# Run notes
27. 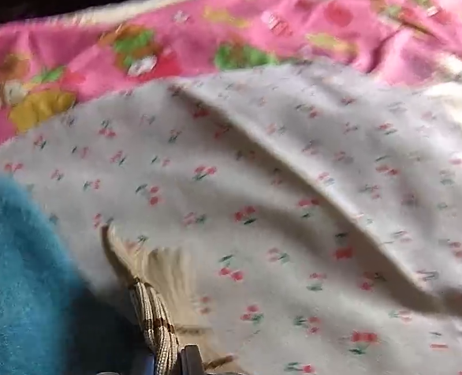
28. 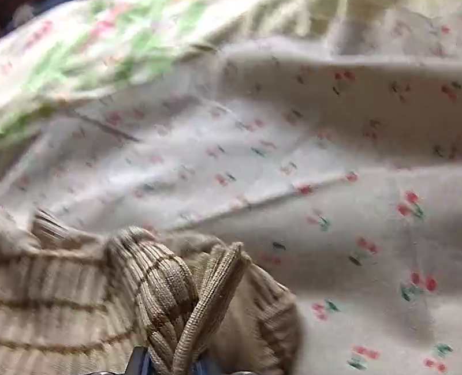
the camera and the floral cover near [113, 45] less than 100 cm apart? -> Yes
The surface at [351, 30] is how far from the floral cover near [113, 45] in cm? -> 32.5 cm
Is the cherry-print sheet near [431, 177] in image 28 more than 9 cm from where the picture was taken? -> Yes
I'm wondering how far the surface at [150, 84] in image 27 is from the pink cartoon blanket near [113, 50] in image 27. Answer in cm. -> 9.3 cm
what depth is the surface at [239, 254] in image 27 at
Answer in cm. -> 27.3 cm
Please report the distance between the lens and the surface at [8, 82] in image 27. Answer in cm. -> 35.4 cm
